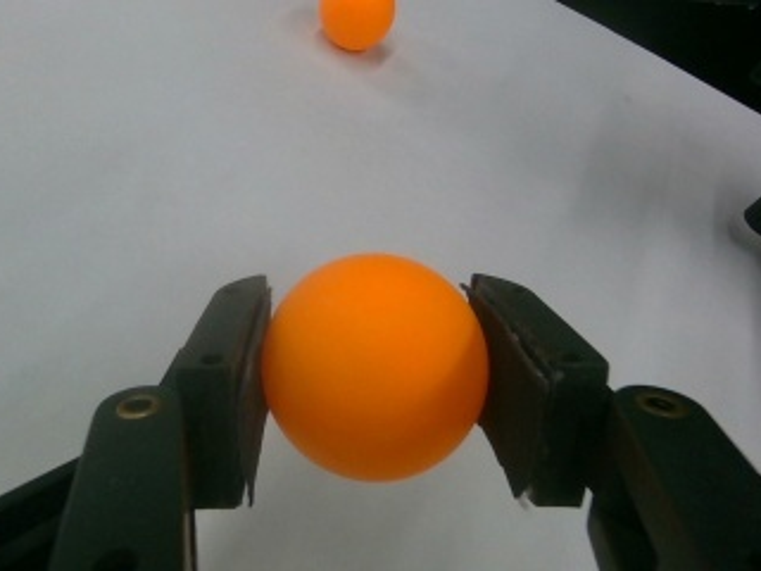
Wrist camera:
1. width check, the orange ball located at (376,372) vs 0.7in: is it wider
yes
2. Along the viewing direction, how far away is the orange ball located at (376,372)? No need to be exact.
~3in
